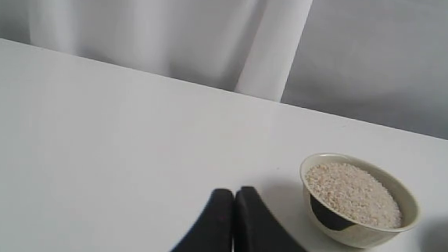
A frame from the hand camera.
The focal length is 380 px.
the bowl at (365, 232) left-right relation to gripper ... Right.
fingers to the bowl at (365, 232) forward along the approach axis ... 20.0 cm.
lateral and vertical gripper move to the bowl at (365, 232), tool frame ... Right by 12.3 cm, then down by 14.4 cm.
